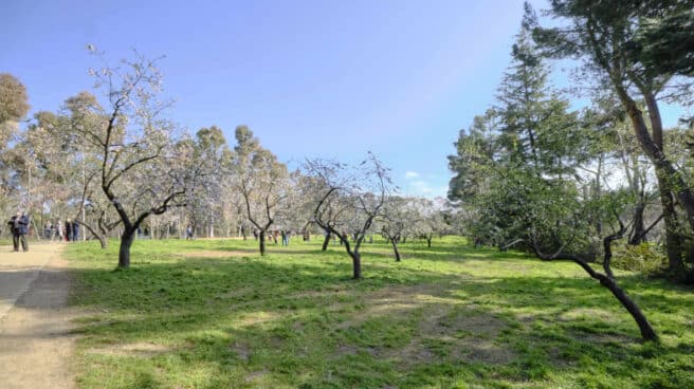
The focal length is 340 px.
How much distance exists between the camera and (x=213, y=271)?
1365 cm

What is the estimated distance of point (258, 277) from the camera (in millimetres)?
13031

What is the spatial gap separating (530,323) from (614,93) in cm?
1265

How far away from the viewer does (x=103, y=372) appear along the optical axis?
5.12 metres

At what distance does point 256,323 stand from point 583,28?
55.0ft

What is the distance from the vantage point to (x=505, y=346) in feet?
24.4

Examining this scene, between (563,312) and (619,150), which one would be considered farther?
(619,150)

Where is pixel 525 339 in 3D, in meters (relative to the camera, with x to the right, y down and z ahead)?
(4.05, 3.31, 7.82)

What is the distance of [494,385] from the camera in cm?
564

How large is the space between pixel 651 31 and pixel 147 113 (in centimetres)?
1455

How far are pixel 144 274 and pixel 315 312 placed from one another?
6.98 meters

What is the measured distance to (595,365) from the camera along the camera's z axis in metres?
6.61

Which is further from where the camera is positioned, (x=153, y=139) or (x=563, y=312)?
(x=153, y=139)

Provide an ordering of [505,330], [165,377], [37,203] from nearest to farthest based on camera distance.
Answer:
[165,377]
[505,330]
[37,203]

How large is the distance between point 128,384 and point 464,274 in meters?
15.1

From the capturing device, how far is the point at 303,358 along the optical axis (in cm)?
625

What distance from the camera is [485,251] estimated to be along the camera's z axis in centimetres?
3131

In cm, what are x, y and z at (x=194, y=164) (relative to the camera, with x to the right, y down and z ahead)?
(-583, -115, 1313)

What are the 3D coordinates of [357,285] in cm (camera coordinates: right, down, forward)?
(37, 335, 1259)

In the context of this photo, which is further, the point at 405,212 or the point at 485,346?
the point at 405,212

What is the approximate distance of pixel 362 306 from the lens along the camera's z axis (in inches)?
394

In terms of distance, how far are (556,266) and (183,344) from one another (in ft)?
69.1

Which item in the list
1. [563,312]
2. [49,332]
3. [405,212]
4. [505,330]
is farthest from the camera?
[405,212]
